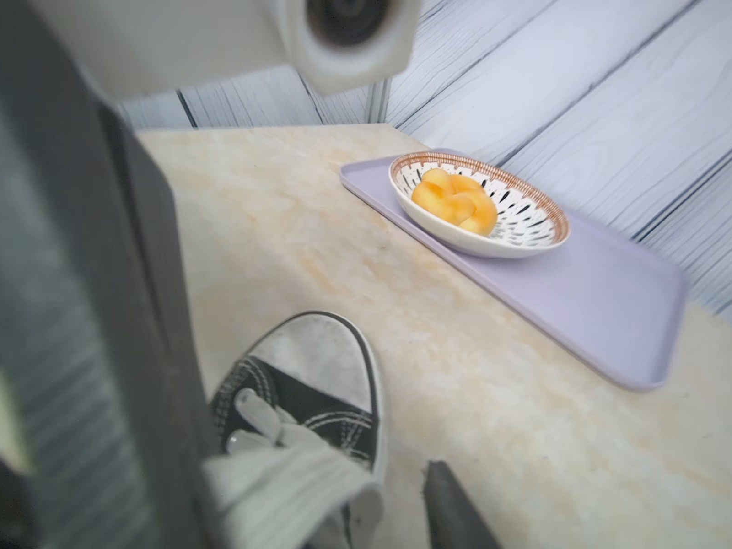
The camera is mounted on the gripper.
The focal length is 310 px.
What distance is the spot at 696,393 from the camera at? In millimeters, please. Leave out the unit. 222
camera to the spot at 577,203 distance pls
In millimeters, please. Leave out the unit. 422
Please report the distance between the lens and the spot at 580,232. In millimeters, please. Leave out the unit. 379
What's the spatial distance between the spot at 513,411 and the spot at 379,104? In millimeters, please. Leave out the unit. 577
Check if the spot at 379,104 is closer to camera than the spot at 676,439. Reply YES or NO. NO.
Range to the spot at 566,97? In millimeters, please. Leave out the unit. 414
